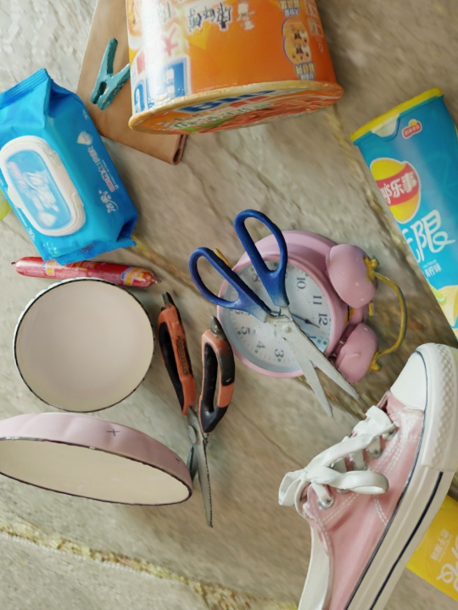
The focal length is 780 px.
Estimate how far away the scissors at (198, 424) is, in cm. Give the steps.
Edge pixels: (161, 308), (212, 526)
Actual size across the view ≈ 19.5 cm
Size in the image = √((212 − 161)² + (526 − 308)²) = 224 px
Depth = focal length × actual size ÷ size in the image = 780 × 19.5 ÷ 224 = 67.9 cm
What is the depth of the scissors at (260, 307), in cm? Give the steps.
Edge pixels: (194, 249), (332, 415)
Actual size across the view ≈ 16.3 cm
Size in the image = √((332 − 194)² + (415 − 249)²) = 216 px
Depth = focal length × actual size ÷ size in the image = 780 × 16.3 ÷ 216 = 58.9 cm
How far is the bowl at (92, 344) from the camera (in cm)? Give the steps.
Edge pixels: (13, 344), (154, 344)
Actual size across the view ≈ 12.3 cm
Size in the image = 154 − 13 = 141 px
Depth = focal length × actual size ÷ size in the image = 780 × 12.3 ÷ 141 = 68.0 cm
